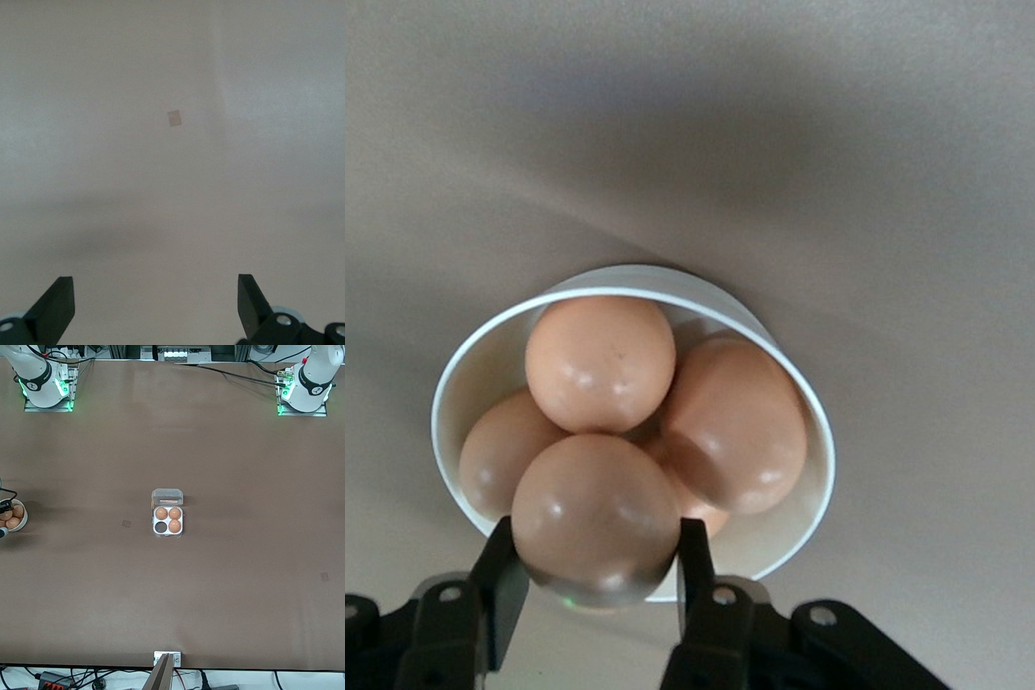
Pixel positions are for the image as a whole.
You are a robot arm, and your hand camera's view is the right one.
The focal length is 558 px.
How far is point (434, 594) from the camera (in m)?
0.12
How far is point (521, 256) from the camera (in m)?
0.18
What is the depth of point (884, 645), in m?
0.10
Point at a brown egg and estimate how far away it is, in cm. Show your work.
Location: (597, 518)
Opposite edges: (521, 482), (671, 557)
Apparent span = √((671 − 521)² + (557 − 482)²) = 168 px
Real span ≈ 4.2 cm
Distance = focal length × real span / apparent span = 558 × 4.2 / 168 = 13.9 cm
